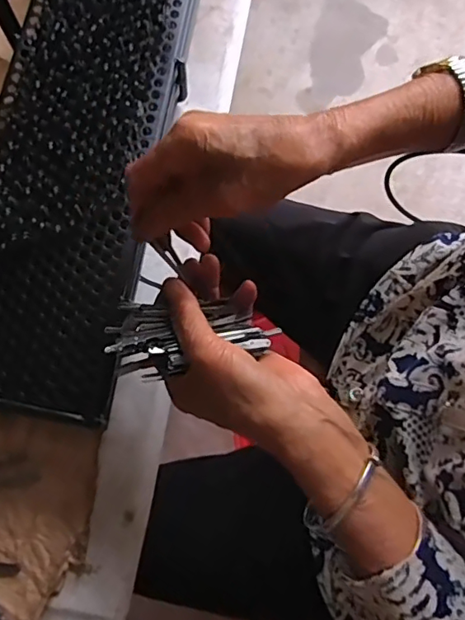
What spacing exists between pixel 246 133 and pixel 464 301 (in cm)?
21.2

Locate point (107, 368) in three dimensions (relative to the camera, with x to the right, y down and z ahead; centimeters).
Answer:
(-9.3, 4.1, 39.0)

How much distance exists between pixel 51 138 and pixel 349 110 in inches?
9.03

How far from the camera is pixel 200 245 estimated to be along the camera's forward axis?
0.358 metres

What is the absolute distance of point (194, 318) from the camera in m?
0.339

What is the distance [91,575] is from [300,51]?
1.166m

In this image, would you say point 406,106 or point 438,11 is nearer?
point 406,106

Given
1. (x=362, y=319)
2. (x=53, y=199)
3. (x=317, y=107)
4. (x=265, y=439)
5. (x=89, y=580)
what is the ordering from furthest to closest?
(x=317, y=107), (x=362, y=319), (x=89, y=580), (x=53, y=199), (x=265, y=439)

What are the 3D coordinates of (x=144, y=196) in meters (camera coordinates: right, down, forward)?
(-0.057, -0.075, 0.329)

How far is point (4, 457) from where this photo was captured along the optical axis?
435 mm

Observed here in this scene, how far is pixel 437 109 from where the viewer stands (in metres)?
0.331

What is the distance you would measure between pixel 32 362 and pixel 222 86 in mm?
320

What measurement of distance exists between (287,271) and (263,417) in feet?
0.898

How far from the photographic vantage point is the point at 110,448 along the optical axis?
443mm

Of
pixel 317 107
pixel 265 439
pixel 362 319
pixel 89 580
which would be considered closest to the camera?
pixel 265 439

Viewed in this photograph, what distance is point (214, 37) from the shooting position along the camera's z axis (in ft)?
1.679

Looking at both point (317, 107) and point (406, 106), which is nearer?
point (406, 106)

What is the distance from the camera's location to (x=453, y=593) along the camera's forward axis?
318 mm

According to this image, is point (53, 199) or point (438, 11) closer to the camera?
point (53, 199)

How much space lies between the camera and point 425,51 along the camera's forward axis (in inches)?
50.06

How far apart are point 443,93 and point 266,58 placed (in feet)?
3.127

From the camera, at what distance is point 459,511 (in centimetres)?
34.2

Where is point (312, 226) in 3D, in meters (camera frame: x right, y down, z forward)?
(0.081, -0.089, 0.541)
